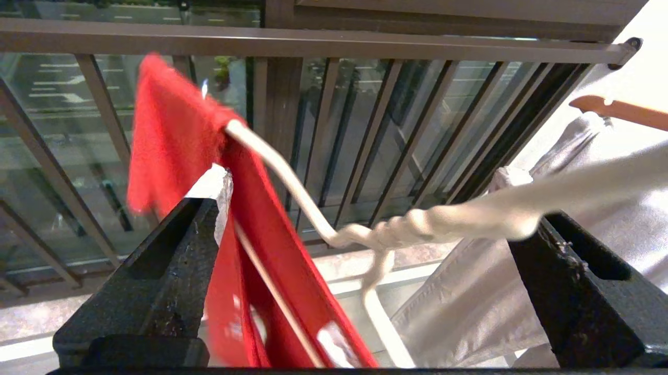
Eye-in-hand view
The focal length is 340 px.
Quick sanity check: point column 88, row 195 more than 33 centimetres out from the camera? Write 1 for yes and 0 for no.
1

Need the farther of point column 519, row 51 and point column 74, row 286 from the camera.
point column 74, row 286

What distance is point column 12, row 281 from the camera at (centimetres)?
91.7 centimetres

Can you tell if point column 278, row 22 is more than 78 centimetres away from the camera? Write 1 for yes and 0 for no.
0

